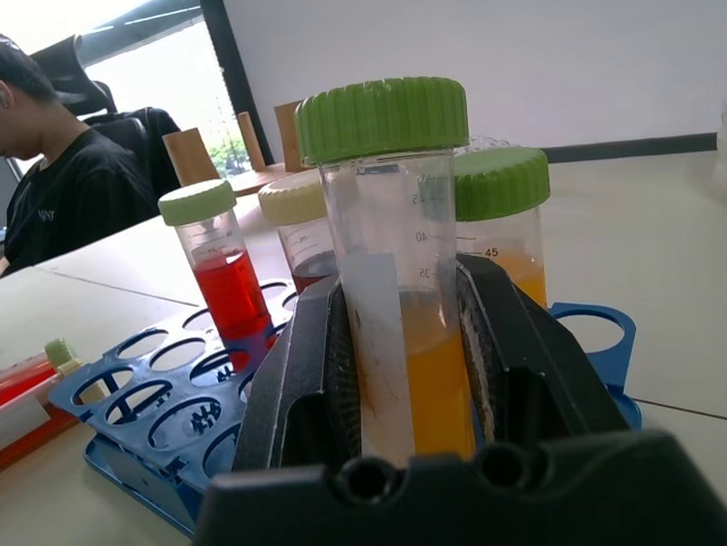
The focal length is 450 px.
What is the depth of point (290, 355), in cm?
7.3
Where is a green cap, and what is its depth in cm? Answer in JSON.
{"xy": [394, 114], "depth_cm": 7.3}
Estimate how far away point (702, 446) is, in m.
0.158
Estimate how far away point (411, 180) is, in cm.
7.9
